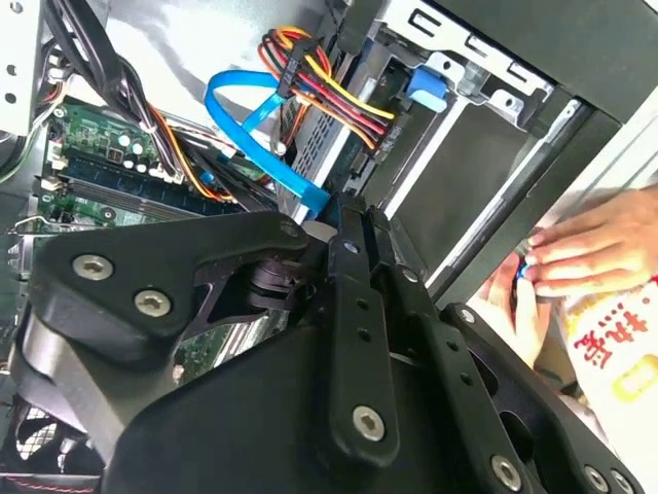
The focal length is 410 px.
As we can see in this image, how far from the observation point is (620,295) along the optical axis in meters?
0.571

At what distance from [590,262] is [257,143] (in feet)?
1.239

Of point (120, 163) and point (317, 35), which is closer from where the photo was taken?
point (317, 35)

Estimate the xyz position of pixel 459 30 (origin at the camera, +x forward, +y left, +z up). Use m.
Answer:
(0.144, -0.047, 0.077)

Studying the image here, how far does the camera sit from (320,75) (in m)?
0.162

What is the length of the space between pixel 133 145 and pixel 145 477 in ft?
0.946

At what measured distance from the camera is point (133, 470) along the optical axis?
4.9 centimetres

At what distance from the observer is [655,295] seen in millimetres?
536

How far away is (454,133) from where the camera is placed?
26.8 centimetres

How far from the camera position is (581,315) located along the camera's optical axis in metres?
0.612

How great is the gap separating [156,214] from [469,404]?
0.307 m

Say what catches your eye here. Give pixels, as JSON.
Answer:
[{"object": "flat blue cable", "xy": [259, 155]}]

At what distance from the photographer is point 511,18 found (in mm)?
142

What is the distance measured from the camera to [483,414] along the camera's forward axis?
0.075 meters

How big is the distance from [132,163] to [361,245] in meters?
0.241

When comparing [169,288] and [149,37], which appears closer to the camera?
[169,288]

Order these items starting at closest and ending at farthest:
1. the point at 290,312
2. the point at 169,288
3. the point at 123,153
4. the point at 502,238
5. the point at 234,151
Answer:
the point at 169,288, the point at 290,312, the point at 502,238, the point at 234,151, the point at 123,153

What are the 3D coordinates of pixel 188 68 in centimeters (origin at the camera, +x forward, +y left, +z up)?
(29.0, 9.9, 12.7)
